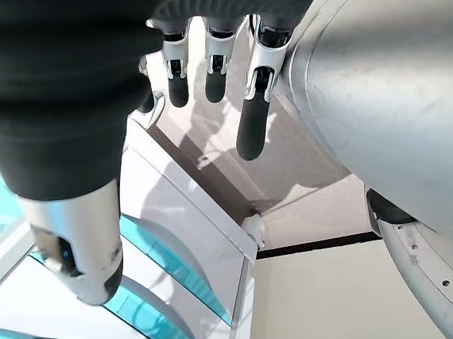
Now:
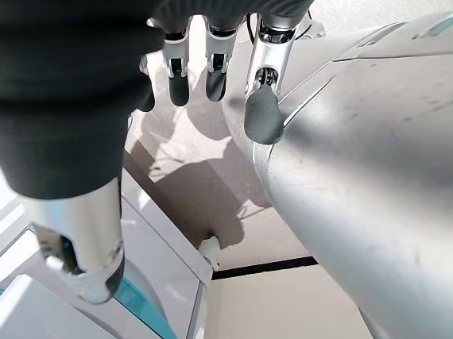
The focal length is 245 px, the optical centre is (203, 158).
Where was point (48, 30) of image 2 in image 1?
on the gripper
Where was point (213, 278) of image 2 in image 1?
[259, 256]
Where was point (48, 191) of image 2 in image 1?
on the gripper
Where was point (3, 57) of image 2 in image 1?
on the gripper
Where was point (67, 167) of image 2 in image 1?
on the gripper
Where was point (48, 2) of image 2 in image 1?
on the gripper
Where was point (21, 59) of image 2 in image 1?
on the gripper
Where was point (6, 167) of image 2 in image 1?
on the gripper
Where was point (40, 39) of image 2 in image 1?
on the gripper
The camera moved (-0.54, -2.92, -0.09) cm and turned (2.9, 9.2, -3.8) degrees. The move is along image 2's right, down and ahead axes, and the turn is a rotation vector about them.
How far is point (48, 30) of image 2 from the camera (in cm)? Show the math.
Match in image 1: it moves with the camera, so can't triangulate
Depth ≈ 4.1 cm
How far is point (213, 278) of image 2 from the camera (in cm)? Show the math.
Match in image 1: (259, 256)
Lens distortion: small
With the camera's turn undone = (259, 256) rotated by (-2.9, -9.2, 3.8) degrees = (213, 271)
Disparity in y = 271 - 278 = -7 px, too small to triangulate
Depth ≈ 106.2 cm
